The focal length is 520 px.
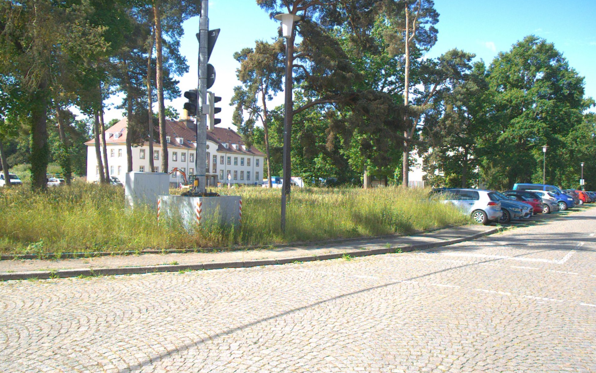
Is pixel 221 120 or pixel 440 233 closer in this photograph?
pixel 221 120

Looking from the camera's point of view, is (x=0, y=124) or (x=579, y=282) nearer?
(x=579, y=282)

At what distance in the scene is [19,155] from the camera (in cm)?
2162

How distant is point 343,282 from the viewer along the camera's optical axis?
8.25 m

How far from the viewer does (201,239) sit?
1148 cm

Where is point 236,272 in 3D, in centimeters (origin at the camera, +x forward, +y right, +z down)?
(916, -108, 143)

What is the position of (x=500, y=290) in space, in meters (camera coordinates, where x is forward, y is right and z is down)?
(7.62, 2.95, 1.44)

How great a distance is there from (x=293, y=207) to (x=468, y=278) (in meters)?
7.51

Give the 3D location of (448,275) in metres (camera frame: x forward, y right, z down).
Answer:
(8.96, 2.58, 1.45)

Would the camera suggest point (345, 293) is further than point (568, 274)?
No

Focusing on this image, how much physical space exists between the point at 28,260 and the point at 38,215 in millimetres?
1299

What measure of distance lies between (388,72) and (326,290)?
65909mm

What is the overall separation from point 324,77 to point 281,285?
1749 cm

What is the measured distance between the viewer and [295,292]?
24.0 feet

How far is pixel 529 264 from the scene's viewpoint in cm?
1051

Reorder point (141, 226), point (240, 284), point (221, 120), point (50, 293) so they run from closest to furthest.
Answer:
point (50, 293)
point (240, 284)
point (141, 226)
point (221, 120)

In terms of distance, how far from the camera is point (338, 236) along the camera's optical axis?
13.8 metres

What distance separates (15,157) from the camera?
70.9ft

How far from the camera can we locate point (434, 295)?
7.24 metres

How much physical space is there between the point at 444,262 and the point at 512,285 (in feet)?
8.52

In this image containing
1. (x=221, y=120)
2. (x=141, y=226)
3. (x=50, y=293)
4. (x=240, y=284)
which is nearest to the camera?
(x=50, y=293)

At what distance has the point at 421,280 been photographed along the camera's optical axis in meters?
8.49

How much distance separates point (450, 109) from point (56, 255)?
65576 mm
